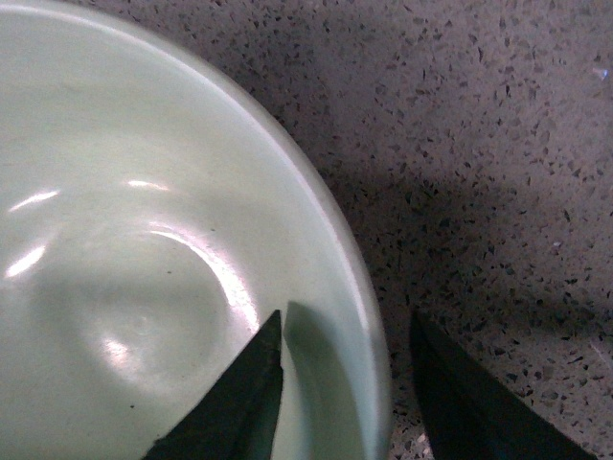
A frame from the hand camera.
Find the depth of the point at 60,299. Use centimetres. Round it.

Looks like 12 centimetres.

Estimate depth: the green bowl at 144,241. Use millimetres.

116 millimetres from the camera.

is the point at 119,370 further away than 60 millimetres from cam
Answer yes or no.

Yes.

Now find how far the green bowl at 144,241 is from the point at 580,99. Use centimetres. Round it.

Roughly 13 centimetres.

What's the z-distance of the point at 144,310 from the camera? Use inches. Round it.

That's 5 inches.

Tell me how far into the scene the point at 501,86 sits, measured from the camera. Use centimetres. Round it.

About 11 centimetres from the camera.

